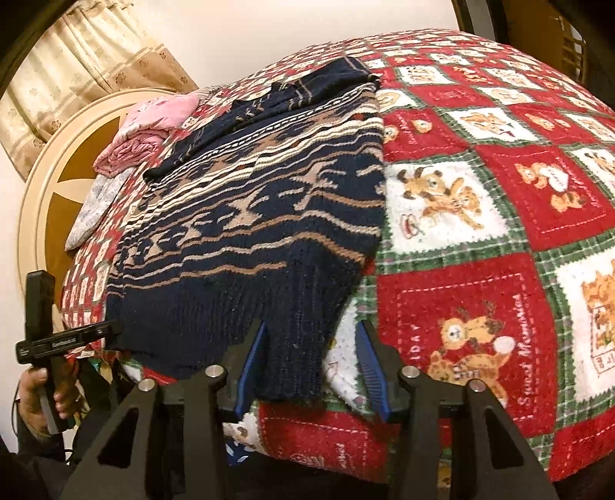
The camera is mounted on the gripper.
Prompt: Guess how far the spot at pixel [305, 390] is from the lens. I need it in mm. Reply in plain English.
Response: The spot at pixel [305, 390] sits about 104 mm away.

Prompt: Judging by depth only, is the spot at pixel [287, 184] nearer to the viewer than the spot at pixel [112, 309]?
Response: yes

Prompt: What distance is there between the spot at pixel [390, 404] and the spot at pixel [449, 251], in mm? Reply in plain English.
Response: I get 100 mm.

Prompt: Which sits closer to the camera, the spot at pixel [373, 363] or the spot at pixel [449, 251], in this frame? Reply in plain English.
Response: The spot at pixel [373, 363] is closest.

Prompt: distance the spot at pixel [305, 390] and the spot at pixel [418, 104]
I need it in mm. Reply in plain English.
Response: 321 mm or so.

Prompt: distance camera the spot at pixel [418, 104]
I need it in mm. Reply in plain English.
Response: The camera is 225 mm from the spot at pixel [418, 104].

